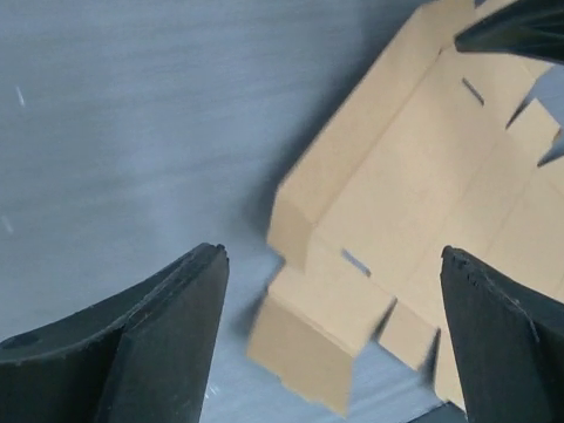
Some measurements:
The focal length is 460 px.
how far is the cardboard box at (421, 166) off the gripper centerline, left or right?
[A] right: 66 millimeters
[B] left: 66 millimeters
A
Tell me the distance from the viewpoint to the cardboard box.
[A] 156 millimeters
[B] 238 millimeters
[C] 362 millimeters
C
